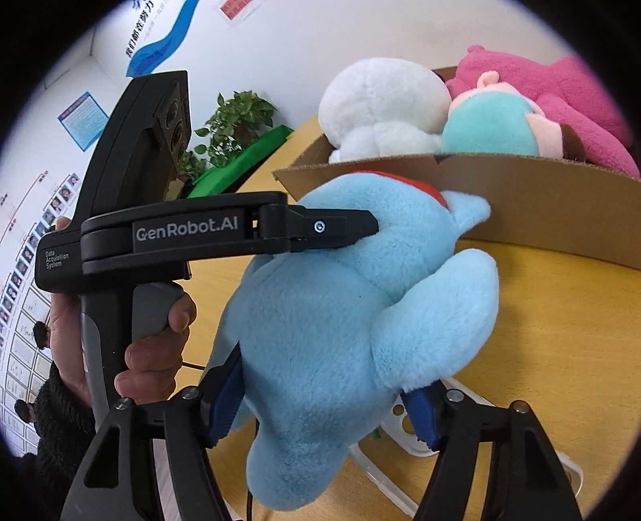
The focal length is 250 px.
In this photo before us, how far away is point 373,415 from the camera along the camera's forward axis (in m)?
0.088

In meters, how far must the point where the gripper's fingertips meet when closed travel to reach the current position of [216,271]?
0.342

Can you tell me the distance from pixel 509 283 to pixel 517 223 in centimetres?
4.4

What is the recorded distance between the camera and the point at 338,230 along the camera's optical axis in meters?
0.099

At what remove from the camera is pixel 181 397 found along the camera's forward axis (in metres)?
0.068

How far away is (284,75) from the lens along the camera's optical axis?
89.1cm

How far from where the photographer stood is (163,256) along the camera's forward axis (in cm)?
6.9

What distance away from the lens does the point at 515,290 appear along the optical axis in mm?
137

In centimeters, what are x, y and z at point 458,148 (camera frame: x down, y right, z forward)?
(-9.1, 9.6, 13.7)

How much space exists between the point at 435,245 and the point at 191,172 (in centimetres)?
222.6

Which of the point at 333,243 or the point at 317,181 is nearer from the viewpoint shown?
the point at 333,243

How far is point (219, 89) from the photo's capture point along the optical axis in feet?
3.515

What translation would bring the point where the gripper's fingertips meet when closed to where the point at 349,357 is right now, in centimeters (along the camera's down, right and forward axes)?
(-0.7, 0.9, -4.2)

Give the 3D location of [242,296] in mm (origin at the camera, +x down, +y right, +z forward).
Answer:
(8, -36, 108)

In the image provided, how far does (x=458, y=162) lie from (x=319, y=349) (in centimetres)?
13.1

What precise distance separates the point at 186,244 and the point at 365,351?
0.074 meters

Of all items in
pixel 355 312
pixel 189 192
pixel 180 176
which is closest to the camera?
pixel 355 312

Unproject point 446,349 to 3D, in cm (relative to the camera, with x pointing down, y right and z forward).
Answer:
(2.3, 3.9, 6.9)

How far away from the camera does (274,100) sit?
1.051m

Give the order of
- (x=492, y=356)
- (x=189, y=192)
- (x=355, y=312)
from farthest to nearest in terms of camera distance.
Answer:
(x=189, y=192) > (x=492, y=356) > (x=355, y=312)

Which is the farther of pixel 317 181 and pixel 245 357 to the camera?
pixel 317 181

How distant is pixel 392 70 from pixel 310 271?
23.8 centimetres

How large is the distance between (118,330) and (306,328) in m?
0.102

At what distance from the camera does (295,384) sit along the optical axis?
0.088 meters

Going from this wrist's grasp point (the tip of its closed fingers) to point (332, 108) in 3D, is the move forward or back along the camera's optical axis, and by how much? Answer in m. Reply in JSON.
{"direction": "forward", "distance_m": 0.093}

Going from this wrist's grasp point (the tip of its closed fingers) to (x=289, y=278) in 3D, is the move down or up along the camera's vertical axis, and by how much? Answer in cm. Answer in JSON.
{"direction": "up", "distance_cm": 3.6}

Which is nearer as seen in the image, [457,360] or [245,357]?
[457,360]
